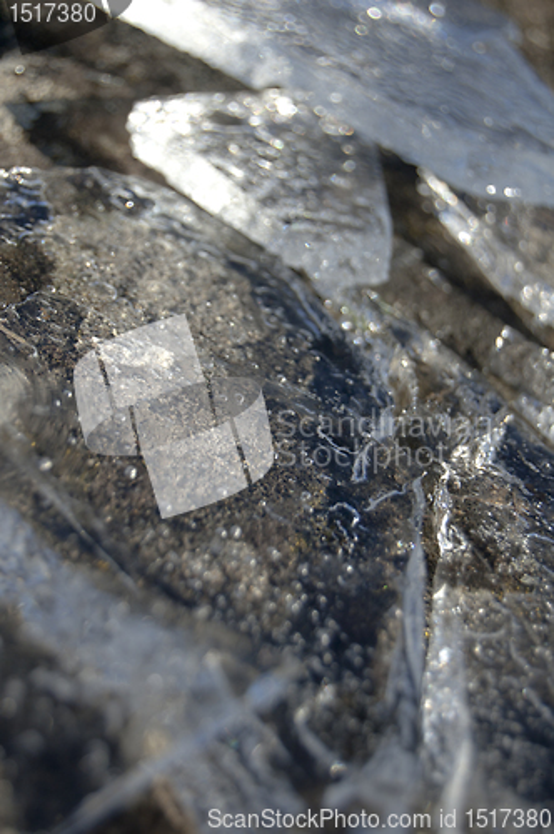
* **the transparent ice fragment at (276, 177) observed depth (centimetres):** 18.2
